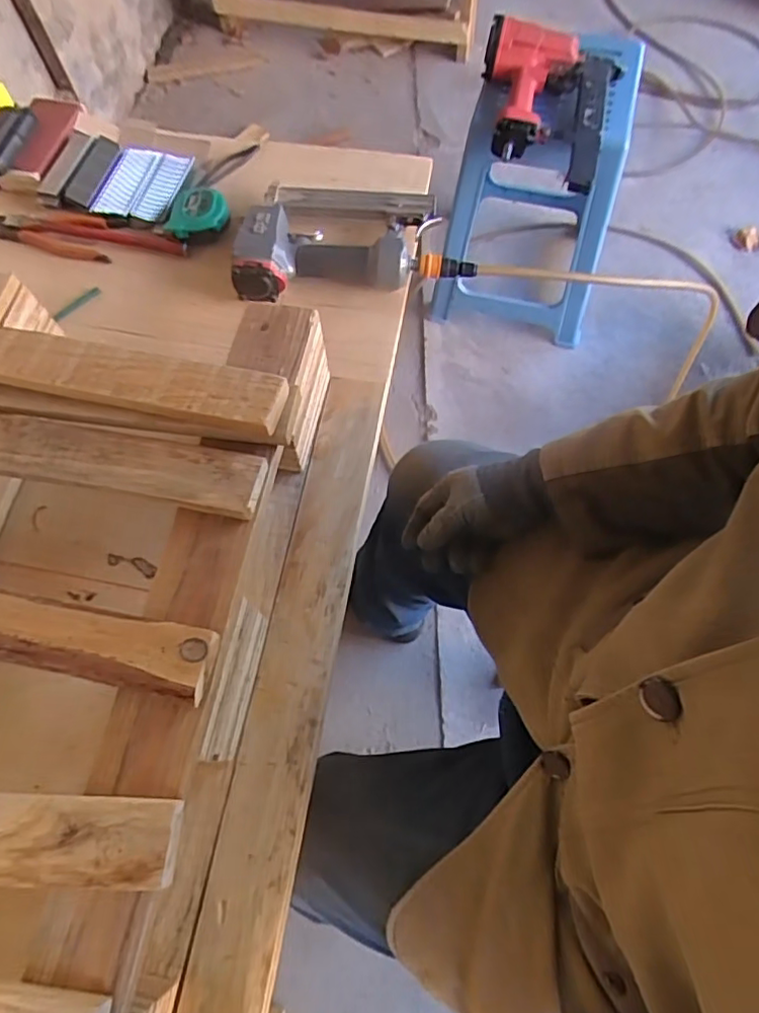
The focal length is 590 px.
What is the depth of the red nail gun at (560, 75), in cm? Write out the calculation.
Edges: (541, 24), (504, 161)
Physical size ≈ 24.0 cm
Size in pixels = √((541 − 504)² + (161 − 24)²) = 142 px
Distance = focal length × physical size ÷ size in pixels = 590 × 24.0 ÷ 142 = 99.7 cm
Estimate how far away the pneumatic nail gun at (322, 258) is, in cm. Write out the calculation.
Edges: (233, 244), (414, 254)
Physical size ≈ 20.9 cm
Size in pixels = √((414 − 233)² + (254 − 244)²) = 181 px
Distance = focal length × physical size ÷ size in pixels = 590 × 20.9 ÷ 181 = 68.1 cm
